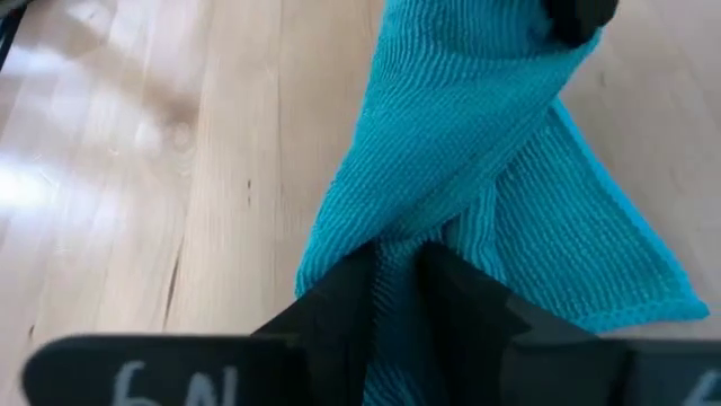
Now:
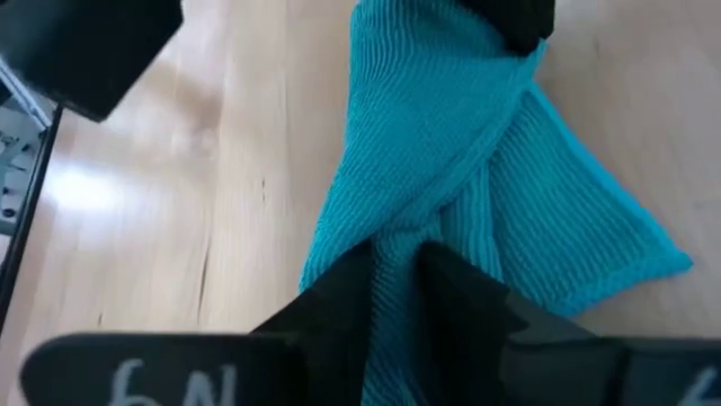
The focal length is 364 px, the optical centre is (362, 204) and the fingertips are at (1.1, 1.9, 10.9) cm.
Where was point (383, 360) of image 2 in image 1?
[384, 363]
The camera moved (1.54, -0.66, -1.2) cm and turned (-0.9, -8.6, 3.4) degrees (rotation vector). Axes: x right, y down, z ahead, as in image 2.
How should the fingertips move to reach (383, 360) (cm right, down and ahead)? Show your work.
Same point in image 1: (384, 363)
Lens distortion: small
Without the rotation = (384, 363) rotated by (0.9, 8.6, -3.4) degrees = (449, 356)
Disparity in x = 449 - 383 = 66 px
Pixels from centre = 449 - 362 = 87 px
Depth = (focal length * move right - pixels from centre * move ahead) / disparity = (364 * 1.54 - 87 * (-1.2)) / 66 = (560.56 - (-104.4)) / 66 = 664.96 / 66 = 10.1 cm
Right of the camera = (x - centre x) * depth / focal length = (383 - 362) * 10.1 / 364 = 0.6 cm
Down from the camera = (y - centre y) * depth / focal length = (360 - 204) * 10.1 / 364 = 4.3 cm
Offset = (right, down, depth) - fingertips = (0.6, 4.3, 10.1) - (1.1, 1.9, 10.9) = (-0.5, 2.4, -0.8) cm
Between the fingers? no
